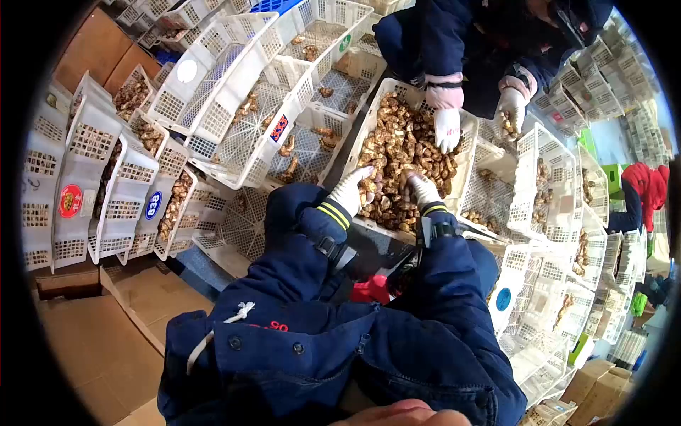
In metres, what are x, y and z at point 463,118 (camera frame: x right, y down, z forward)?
(0.396, -0.326, 0.650)

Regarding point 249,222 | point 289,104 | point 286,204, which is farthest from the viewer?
point 249,222

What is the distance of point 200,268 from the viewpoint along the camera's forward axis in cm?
87.9

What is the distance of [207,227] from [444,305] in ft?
3.225

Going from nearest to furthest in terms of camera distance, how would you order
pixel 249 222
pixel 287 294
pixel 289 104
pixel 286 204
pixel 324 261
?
pixel 287 294
pixel 324 261
pixel 286 204
pixel 289 104
pixel 249 222

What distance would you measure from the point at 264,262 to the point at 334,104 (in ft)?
2.764

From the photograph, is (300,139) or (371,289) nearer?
(371,289)

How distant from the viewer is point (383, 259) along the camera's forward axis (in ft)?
2.967

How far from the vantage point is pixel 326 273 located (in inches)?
16.32

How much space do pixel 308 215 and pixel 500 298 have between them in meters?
0.760

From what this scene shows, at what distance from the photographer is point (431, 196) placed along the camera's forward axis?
50.2 centimetres

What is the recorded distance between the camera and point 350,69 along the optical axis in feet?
3.020

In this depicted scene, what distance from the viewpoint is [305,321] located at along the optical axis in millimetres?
238

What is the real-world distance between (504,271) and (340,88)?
1.115 m

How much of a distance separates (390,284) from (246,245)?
0.645m

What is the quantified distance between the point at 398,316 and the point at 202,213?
83.2cm

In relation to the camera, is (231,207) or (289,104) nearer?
(289,104)

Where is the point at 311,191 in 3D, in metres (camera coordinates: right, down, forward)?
(-0.095, -0.043, 0.495)

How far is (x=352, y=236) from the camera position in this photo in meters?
0.911

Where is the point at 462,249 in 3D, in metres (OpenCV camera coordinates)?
(0.223, 0.079, 0.396)

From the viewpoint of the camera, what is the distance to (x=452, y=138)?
593 mm

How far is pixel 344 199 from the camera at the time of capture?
1.434ft

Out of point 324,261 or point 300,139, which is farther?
point 300,139
